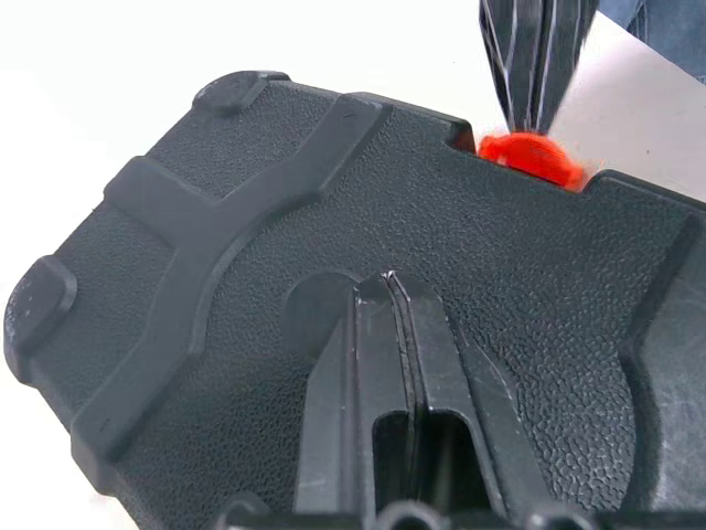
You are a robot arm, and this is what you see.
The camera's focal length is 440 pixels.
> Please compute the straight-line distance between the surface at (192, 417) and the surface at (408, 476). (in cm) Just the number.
5.5
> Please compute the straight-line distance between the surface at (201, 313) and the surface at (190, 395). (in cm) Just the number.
2.0
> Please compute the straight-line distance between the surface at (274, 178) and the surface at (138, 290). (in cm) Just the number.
5.1
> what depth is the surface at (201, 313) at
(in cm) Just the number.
10.8
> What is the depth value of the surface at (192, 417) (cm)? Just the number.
9.6
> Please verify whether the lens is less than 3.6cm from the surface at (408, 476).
no
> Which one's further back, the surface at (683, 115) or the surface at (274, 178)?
surface at (683, 115)
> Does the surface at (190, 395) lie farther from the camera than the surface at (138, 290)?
no
